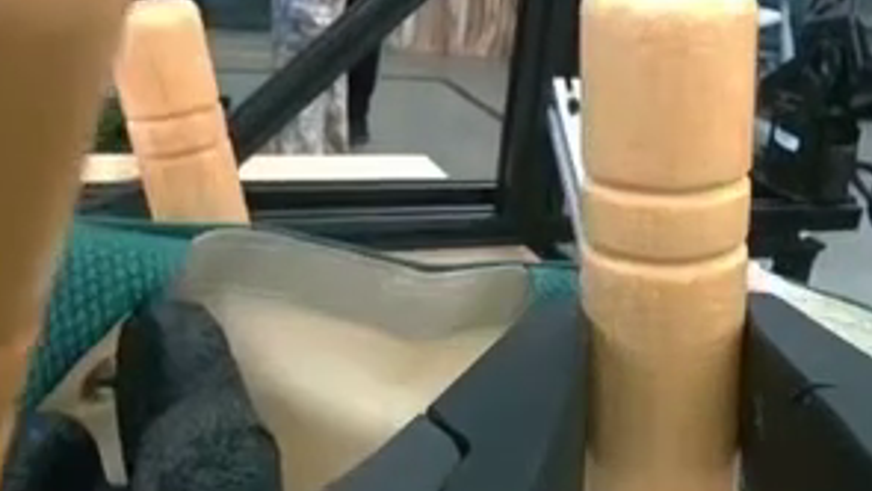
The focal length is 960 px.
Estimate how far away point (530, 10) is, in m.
0.587
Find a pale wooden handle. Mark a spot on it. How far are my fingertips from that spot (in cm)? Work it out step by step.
Where the fingertips would meet: pixel (665, 344), depth ≈ 11.0 cm
Pale wooden handle: pixel (167, 69), depth ≈ 18.3 cm
Forward = object depth − fingertip depth = 18.3 − 11.0 = 7.3 cm
Right of the fingertips ≈ -8.9 cm
Down from the fingertips ≈ -4.0 cm
Total distance = √(forward² + right² + down²) = √(7.3² + (-8.9)² + (-4.0)²) = 12.2 cm
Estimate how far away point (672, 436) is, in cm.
9.9
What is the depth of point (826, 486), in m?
0.074
